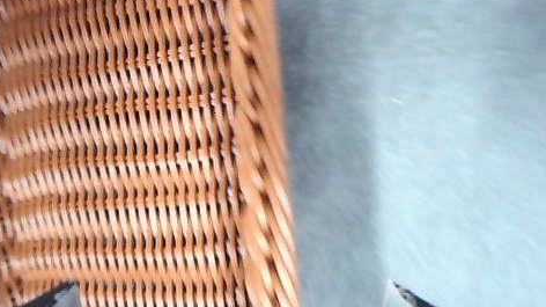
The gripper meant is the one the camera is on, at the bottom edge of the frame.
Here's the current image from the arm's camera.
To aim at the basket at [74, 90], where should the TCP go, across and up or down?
77 millimetres to the left; 30 millimetres up
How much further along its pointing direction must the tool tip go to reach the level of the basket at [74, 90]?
around 127 millimetres
